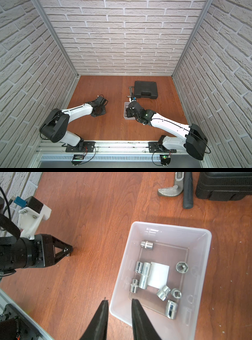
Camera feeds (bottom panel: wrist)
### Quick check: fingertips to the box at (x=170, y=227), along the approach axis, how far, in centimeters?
8.7 centimeters.

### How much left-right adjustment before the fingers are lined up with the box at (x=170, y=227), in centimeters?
7.3 centimeters to the right.

